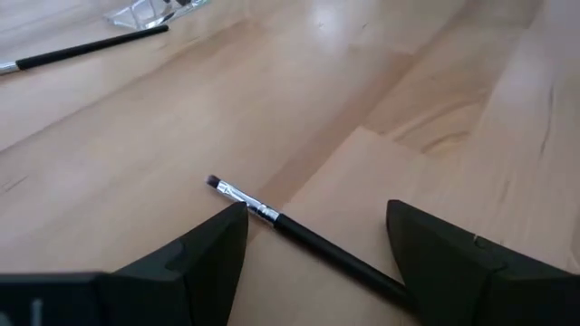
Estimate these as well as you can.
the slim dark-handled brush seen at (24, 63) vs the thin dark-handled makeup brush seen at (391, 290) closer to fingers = thin dark-handled makeup brush
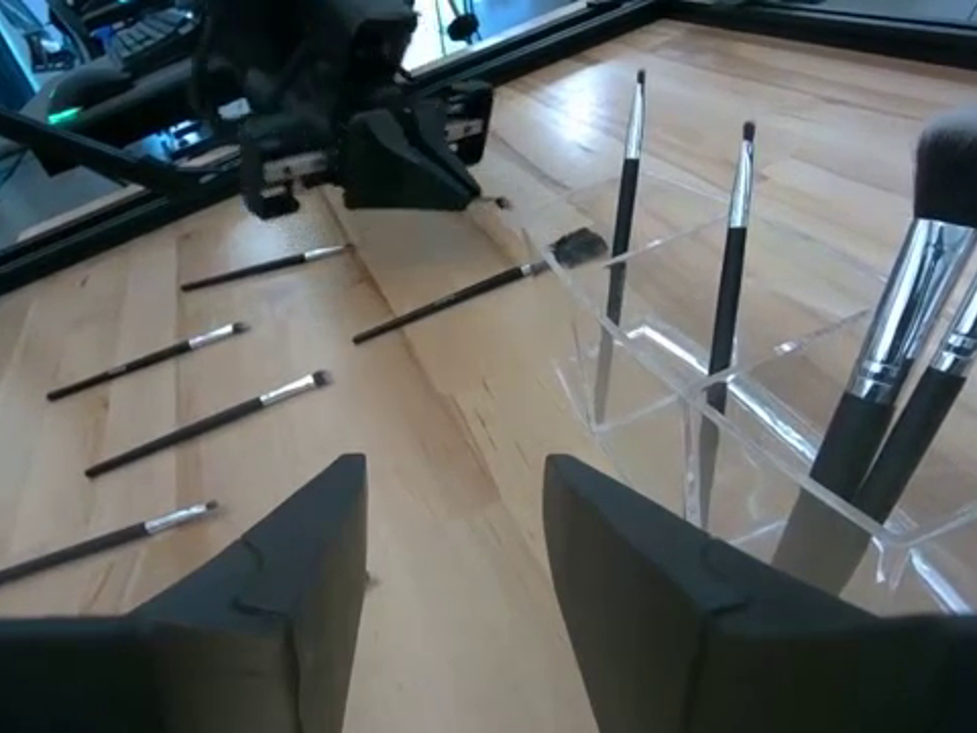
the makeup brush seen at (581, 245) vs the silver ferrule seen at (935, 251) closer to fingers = silver ferrule
